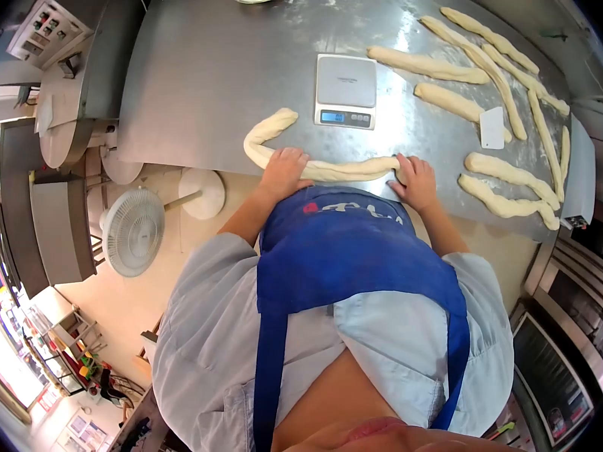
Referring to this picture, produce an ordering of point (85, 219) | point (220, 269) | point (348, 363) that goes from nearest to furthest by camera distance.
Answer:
point (348, 363) < point (220, 269) < point (85, 219)

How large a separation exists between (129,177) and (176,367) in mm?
1078

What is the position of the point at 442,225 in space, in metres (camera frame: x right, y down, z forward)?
(0.325, -0.001, 0.468)

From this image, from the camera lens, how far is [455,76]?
0.427 m

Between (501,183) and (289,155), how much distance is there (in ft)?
2.180

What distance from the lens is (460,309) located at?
0.182 metres

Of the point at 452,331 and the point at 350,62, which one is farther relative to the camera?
the point at 350,62

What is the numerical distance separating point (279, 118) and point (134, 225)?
2.004 ft

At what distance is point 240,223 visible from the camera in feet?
1.445

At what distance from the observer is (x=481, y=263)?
0.318m

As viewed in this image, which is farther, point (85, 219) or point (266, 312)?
point (85, 219)

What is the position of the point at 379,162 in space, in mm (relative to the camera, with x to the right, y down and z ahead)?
(191, -153, 528)

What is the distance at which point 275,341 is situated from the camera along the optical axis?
175mm

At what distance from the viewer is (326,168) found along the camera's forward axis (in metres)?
0.545

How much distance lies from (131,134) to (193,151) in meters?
0.278

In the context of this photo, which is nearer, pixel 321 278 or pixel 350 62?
pixel 321 278

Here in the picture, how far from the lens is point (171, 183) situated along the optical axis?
4.442 feet

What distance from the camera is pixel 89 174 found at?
57.31 inches

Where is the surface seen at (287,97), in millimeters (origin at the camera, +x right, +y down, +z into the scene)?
(-33, -321, 517)

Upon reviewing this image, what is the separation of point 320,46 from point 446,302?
0.615 meters

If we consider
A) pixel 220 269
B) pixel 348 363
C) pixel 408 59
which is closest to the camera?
pixel 348 363

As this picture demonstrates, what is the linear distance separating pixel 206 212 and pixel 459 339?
1.475 m

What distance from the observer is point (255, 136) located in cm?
53.5
